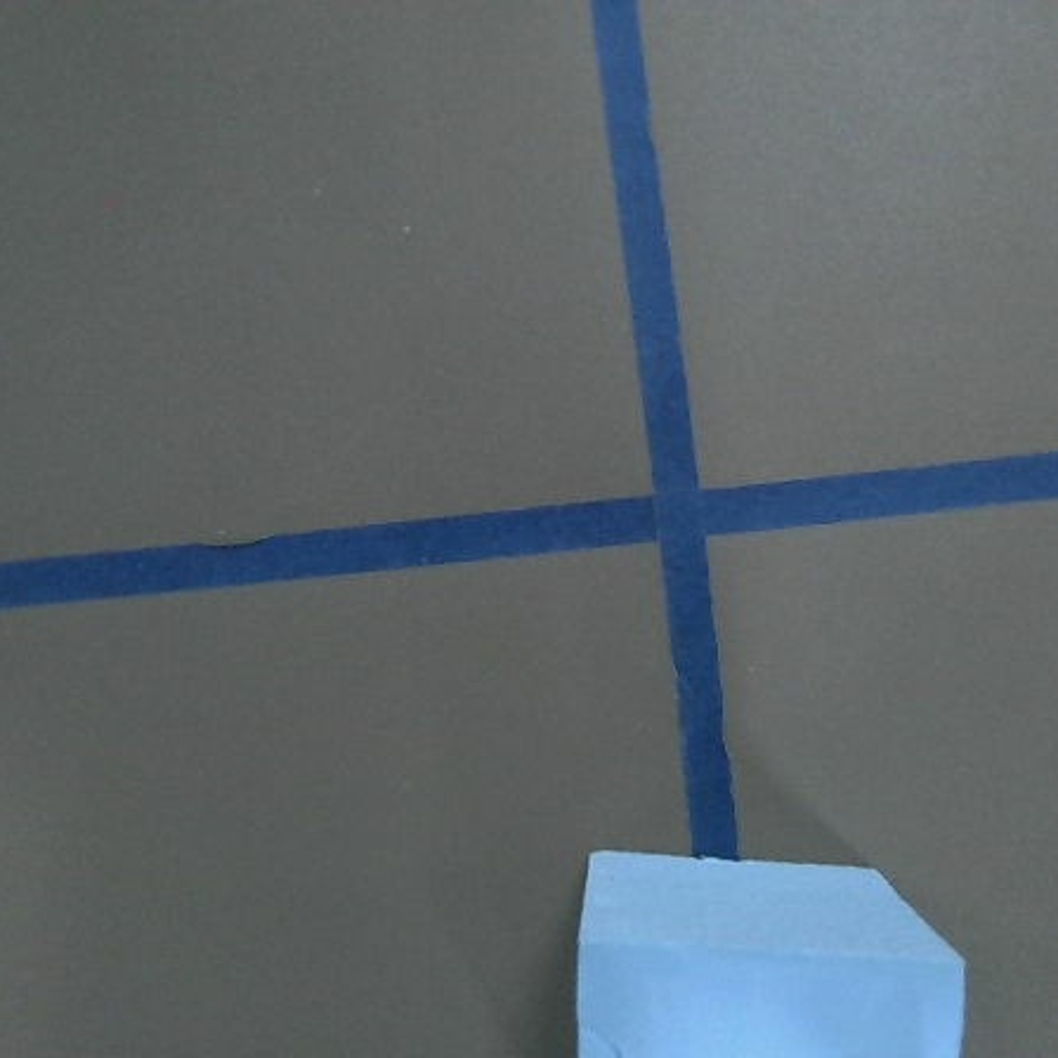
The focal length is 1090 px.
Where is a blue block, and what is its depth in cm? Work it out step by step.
Pixel: (761, 997)
Opposite edges: (579, 993), (962, 993)
Span in pixels = 962 − 579 = 383 px
Real span ≈ 5.7 cm
Depth = focal length × real span ÷ span in pixels = 1090 × 5.7 ÷ 383 = 16.2 cm
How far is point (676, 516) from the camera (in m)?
0.231
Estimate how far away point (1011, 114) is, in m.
0.232
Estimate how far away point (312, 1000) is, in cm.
22.8
